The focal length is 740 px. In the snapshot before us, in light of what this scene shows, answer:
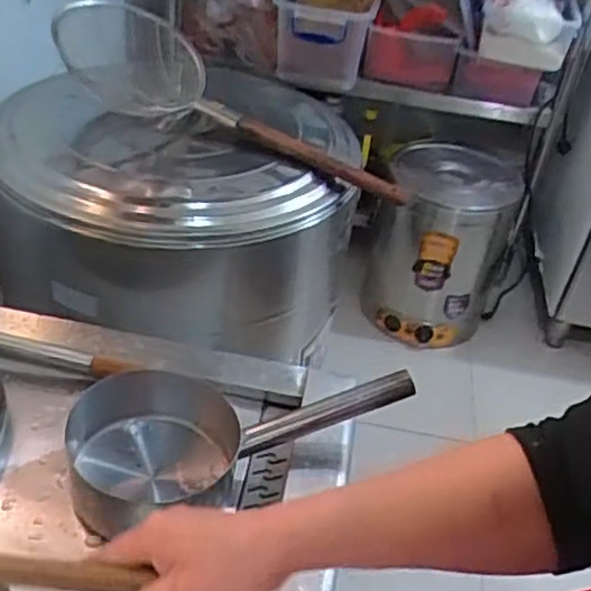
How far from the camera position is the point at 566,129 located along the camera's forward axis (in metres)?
1.959

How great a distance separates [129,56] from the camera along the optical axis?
1249mm

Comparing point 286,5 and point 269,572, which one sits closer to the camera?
point 269,572

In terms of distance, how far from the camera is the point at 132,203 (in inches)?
39.08

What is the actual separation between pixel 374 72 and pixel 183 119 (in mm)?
878

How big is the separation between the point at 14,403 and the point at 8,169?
1.170ft

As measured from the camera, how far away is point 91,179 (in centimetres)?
101.0

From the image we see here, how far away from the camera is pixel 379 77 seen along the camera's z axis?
1.903 meters

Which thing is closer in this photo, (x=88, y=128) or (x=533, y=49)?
(x=88, y=128)

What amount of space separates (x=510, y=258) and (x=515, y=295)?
0.394 feet

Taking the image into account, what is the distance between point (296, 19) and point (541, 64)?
595mm

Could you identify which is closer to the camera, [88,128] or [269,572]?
[269,572]

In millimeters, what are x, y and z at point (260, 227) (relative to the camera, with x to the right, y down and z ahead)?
(-48, -94, 1021)

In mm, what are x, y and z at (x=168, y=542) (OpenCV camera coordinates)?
(-80, 156, 465)

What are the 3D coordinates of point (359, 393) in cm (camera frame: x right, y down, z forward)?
(6.9, 10.6, 80.5)

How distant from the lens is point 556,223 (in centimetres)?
206.9

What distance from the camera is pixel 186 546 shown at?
0.458 m

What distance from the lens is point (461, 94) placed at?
6.109 feet

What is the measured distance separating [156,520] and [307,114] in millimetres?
920

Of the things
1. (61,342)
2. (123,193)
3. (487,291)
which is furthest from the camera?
(487,291)

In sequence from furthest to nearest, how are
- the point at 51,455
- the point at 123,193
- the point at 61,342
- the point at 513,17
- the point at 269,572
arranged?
the point at 513,17, the point at 123,193, the point at 61,342, the point at 51,455, the point at 269,572

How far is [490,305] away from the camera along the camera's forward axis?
207.6 centimetres

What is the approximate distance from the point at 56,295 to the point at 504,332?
133.4cm
